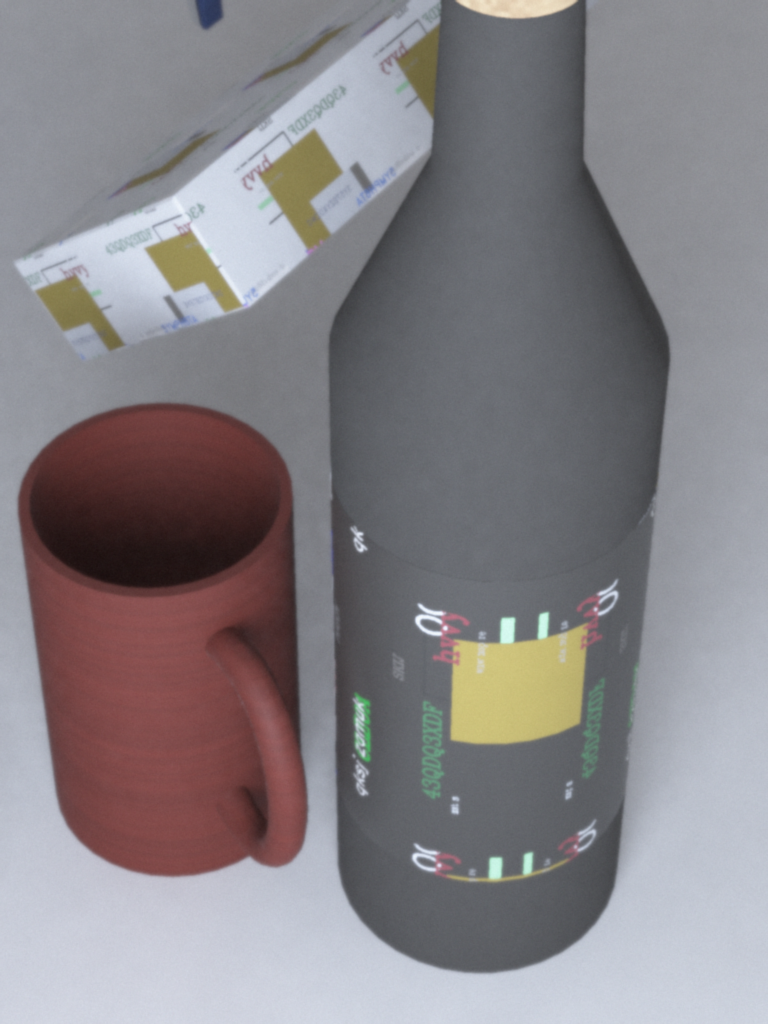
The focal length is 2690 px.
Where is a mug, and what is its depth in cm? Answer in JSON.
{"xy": [168, 650], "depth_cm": 66.0}
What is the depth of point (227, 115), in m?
0.780
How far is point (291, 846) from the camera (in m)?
0.672
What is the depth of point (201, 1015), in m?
0.694
